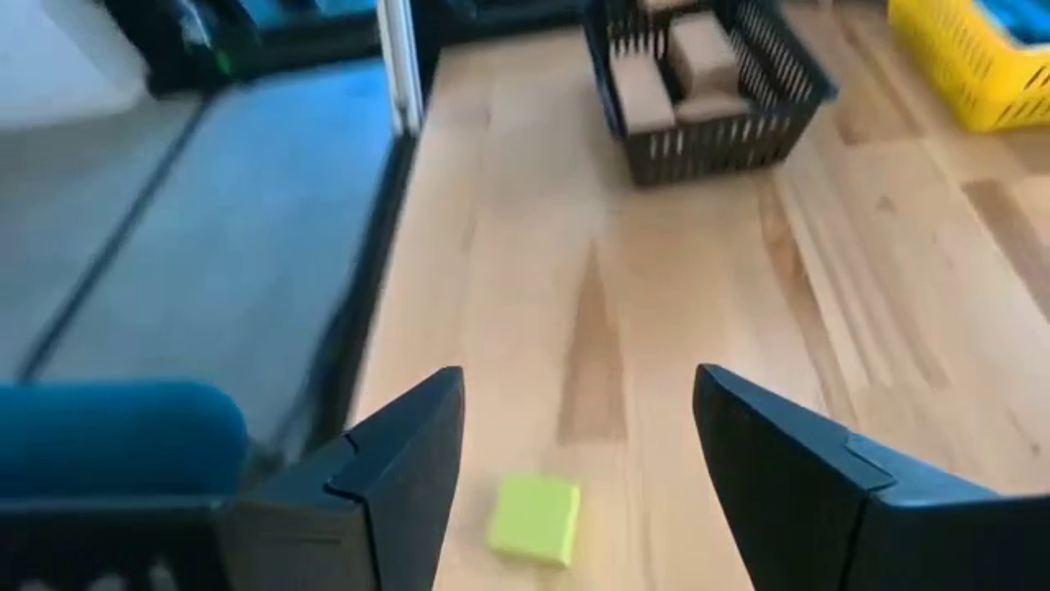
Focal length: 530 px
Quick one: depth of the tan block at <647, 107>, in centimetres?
34 cm.

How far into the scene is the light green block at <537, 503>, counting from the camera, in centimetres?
21 cm.

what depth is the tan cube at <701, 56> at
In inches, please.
13 in.

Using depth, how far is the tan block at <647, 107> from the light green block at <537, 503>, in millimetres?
247 mm.

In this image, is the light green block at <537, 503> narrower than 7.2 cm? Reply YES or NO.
YES.

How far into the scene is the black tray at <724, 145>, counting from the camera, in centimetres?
28 cm.

